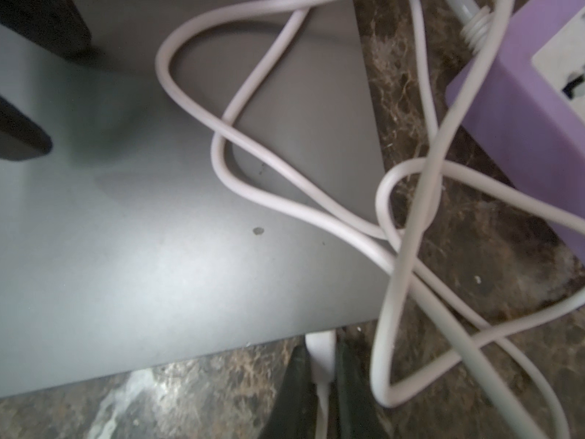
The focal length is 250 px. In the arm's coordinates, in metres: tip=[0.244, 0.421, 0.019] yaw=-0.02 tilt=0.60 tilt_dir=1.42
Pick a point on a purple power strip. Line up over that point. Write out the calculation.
Purple power strip: pixel (577, 169)
Going straight down, the gripper lands at: (323, 357)
Offset right in the image ≈ 0.085 m
Offset up in the image ≈ 0.064 m
Image right, in the arm's axes = (cos(yaw), sin(yaw)) = (cos(-0.02), sin(-0.02)) = (1.000, -0.020)
Image up, in the arm's axes = (-sin(yaw), cos(yaw)) = (0.020, 1.000)
Move = offset right × image right + offset up × image up = 0.085 × (1.000, -0.020) + 0.064 × (0.020, 1.000) = (0.086, 0.062) m
Target = tip + move = (0.244, 0.421) + (0.086, 0.062) = (0.330, 0.483) m
Length of the move = √(0.086² + 0.062²) = 0.106 m
Already lined up (within 0.02 m)? 0.106 ≥ 0.02, so no
